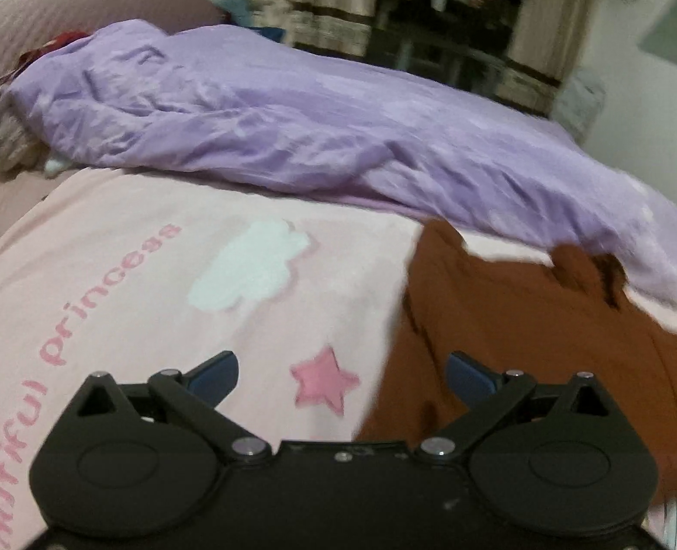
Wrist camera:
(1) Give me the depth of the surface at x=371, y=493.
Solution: 47 mm.
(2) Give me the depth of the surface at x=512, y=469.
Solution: 47 mm.
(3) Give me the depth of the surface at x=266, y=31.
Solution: 1589 mm.
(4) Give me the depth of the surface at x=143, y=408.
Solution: 83 mm.
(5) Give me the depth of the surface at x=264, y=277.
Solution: 275 mm.
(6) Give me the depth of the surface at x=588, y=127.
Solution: 1606 mm.
